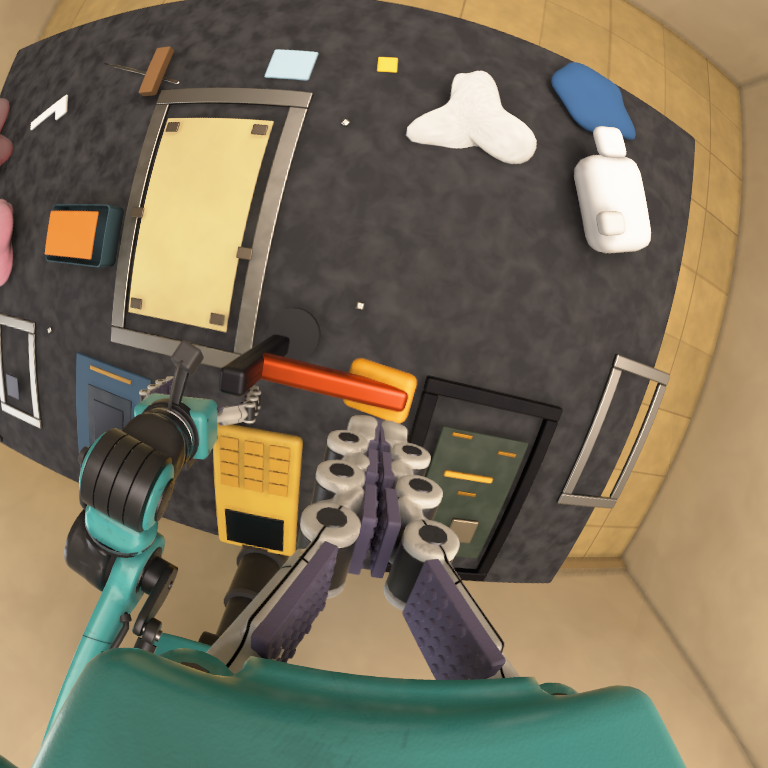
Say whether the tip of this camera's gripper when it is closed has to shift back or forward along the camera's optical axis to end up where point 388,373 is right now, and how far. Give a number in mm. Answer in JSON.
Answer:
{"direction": "forward", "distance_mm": 266}

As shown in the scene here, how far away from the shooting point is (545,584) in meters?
1.555

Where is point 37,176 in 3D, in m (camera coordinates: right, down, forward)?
(-0.807, -0.483, 0.484)

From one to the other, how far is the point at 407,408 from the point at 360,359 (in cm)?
7.8

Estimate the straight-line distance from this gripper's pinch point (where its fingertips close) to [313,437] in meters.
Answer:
0.550

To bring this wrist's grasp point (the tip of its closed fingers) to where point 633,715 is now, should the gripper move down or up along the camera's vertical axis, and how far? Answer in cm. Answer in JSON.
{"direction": "down", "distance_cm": 1.7}

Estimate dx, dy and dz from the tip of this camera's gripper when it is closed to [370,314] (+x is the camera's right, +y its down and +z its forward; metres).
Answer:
(-0.019, -0.148, 0.468)

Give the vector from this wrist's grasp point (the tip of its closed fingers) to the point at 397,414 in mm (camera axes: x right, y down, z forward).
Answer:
(20, 4, 270)

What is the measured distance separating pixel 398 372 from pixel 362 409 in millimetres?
62

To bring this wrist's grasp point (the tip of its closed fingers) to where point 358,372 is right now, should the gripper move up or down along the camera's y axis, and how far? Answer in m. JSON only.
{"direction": "up", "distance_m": 0.043}

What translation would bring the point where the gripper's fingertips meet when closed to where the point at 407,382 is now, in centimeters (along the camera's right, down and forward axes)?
(3.0, -3.2, 26.0)

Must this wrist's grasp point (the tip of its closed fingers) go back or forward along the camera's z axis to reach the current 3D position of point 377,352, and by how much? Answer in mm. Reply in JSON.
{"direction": "forward", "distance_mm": 487}

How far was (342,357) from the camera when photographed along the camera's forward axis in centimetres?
63.4

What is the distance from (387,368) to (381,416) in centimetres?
5.6

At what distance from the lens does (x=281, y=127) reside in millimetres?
513

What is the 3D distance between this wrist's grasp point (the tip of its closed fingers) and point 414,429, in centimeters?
51.5

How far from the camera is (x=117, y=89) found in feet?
1.475

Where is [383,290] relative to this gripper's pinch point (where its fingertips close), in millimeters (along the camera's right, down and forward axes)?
(3, -187, 457)

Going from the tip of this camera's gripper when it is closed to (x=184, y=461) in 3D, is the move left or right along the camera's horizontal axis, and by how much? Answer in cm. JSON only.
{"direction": "left", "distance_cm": 18.6}

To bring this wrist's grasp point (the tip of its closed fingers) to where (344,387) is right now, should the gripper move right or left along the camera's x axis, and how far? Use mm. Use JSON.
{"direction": "left", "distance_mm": 39}
